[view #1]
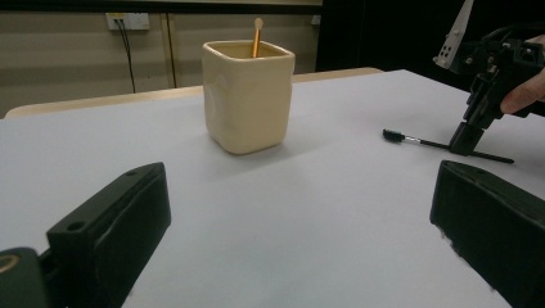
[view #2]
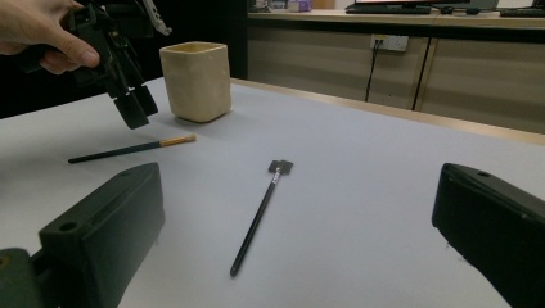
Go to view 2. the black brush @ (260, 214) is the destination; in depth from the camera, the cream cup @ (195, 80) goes closer
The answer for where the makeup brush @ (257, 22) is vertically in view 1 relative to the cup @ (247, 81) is up.
